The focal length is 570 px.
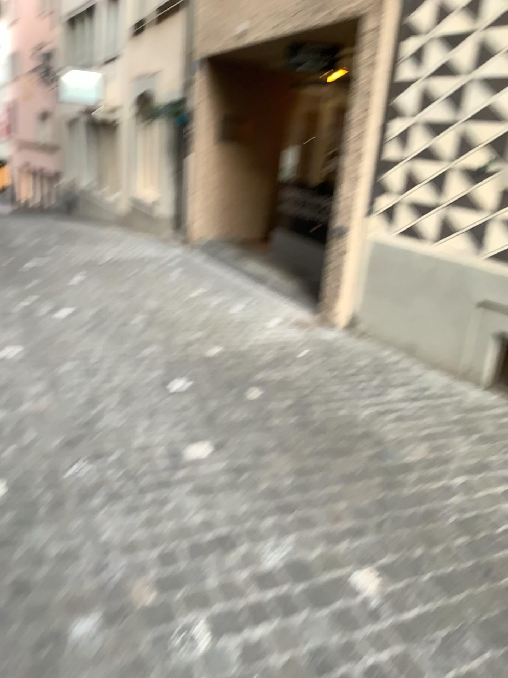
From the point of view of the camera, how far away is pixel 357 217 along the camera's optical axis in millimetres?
4410

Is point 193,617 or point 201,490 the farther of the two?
point 201,490

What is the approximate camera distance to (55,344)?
3.97m

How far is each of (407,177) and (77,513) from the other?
3.12 metres

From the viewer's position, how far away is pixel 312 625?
5.60ft

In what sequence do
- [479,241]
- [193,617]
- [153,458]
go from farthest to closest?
1. [479,241]
2. [153,458]
3. [193,617]

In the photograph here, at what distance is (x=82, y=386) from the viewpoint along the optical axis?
329 centimetres

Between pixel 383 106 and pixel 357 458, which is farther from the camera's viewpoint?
pixel 383 106

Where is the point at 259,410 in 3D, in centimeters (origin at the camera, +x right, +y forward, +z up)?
(2, 314, -41)

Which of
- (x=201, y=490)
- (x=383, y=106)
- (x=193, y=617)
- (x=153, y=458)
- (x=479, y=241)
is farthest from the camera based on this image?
(x=383, y=106)

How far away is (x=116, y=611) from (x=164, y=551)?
299mm

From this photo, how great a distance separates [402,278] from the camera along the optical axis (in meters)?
4.11

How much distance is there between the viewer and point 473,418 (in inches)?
127

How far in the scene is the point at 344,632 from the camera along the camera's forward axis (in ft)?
5.53

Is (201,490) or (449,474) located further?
(449,474)

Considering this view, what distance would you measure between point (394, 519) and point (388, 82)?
3.15 meters

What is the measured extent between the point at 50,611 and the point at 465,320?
2905 millimetres

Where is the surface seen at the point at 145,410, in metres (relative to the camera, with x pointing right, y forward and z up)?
(-0.59, 3.04, -0.39)

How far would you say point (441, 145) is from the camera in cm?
372

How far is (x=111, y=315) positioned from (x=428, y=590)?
351cm

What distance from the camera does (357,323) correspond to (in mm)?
4602

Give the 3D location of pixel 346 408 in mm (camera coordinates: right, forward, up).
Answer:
(526, 3252, -407)

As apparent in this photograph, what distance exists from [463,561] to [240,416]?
1365 mm
